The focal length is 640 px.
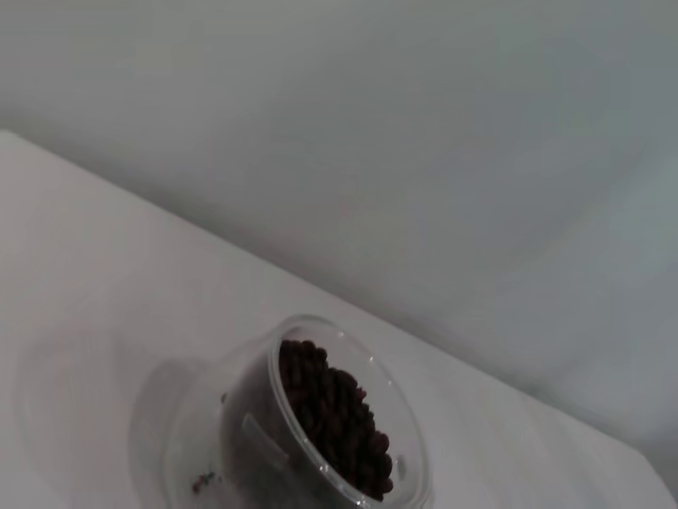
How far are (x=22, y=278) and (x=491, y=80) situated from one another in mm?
293

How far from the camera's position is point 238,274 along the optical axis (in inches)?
16.17

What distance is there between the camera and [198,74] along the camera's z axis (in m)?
0.358

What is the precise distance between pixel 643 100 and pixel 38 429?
0.424 metres

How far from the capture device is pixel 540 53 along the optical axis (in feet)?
1.331

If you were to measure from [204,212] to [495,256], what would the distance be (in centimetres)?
24.5

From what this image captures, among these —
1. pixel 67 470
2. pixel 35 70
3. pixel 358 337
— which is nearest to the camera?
pixel 67 470

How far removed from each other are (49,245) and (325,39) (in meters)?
0.183

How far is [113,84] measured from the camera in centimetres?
34.9

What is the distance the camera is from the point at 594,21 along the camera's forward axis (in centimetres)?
39.9

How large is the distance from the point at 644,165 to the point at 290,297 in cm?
28.9

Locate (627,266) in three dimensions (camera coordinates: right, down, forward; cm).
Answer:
(26.4, 0.8, 58.2)

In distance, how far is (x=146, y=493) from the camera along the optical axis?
0.831 feet

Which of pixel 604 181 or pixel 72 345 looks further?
pixel 604 181

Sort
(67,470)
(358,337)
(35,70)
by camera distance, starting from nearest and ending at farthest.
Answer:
(67,470) < (35,70) < (358,337)

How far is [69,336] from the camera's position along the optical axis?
10.86 inches

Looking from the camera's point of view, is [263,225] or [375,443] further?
[263,225]

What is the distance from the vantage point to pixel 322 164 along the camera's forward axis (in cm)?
42.4

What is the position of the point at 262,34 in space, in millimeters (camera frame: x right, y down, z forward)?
(-38, -121, 351)

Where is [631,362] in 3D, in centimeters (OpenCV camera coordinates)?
(32.5, 11.4, 70.6)

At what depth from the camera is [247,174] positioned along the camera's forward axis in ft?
1.358

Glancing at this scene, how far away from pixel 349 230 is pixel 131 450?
25.1 centimetres

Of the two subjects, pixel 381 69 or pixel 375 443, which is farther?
pixel 381 69
